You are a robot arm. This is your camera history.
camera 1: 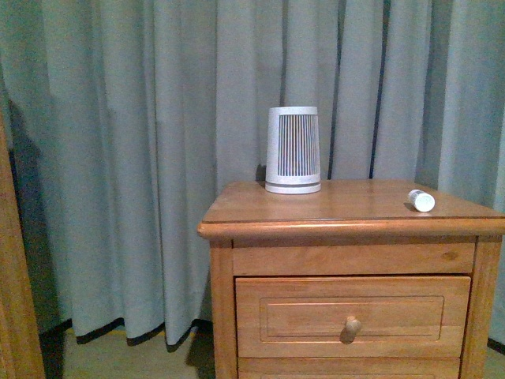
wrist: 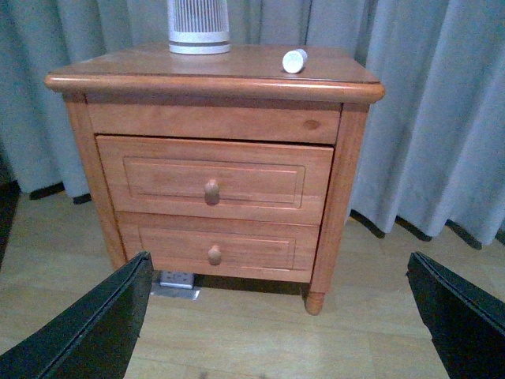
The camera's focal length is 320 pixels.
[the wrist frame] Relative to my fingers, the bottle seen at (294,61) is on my right.
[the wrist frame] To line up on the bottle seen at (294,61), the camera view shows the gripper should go up.
